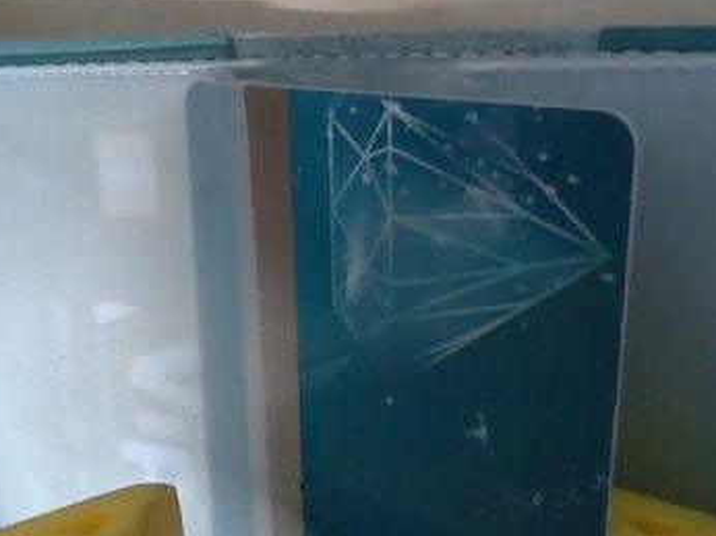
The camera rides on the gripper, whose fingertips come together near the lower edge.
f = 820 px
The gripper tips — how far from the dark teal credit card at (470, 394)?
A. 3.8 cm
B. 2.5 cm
B
